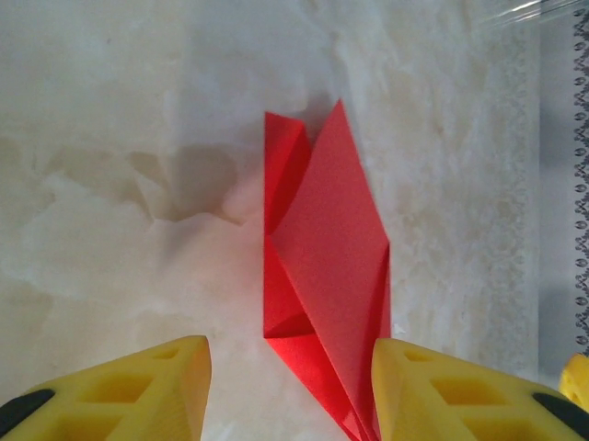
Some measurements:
- point [94, 302] vs point [499, 281] farther: point [499, 281]
- farther item, point [389, 222] vs point [115, 63]: point [389, 222]
- point [500, 223] depth (mm): 387
- point [417, 373] camera distance (mm): 71
